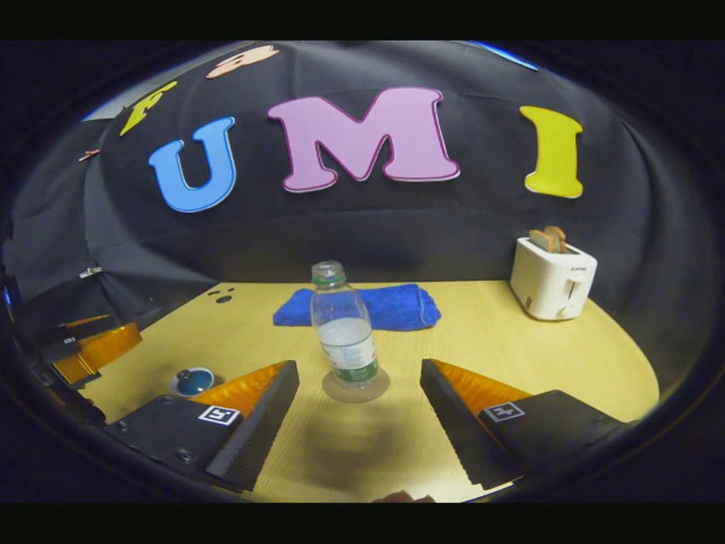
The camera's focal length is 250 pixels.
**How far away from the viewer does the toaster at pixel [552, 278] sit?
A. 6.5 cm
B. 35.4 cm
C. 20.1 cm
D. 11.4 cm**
B

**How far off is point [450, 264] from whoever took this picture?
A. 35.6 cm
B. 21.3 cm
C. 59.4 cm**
C

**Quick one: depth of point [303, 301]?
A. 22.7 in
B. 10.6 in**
A

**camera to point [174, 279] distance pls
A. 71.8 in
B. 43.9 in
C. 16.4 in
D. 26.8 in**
D

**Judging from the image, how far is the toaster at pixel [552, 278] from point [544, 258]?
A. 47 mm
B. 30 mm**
A

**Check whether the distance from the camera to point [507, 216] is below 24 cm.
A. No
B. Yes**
A

